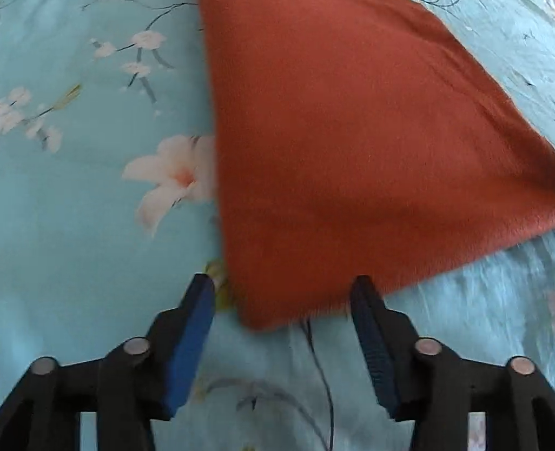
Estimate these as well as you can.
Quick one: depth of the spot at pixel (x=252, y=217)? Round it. roughly 15 cm
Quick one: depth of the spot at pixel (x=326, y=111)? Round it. roughly 17 cm
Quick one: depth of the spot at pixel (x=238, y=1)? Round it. roughly 19 cm
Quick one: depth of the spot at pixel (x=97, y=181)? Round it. roughly 16 cm
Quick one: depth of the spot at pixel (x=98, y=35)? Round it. roughly 22 cm
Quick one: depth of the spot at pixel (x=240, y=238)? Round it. roughly 14 cm
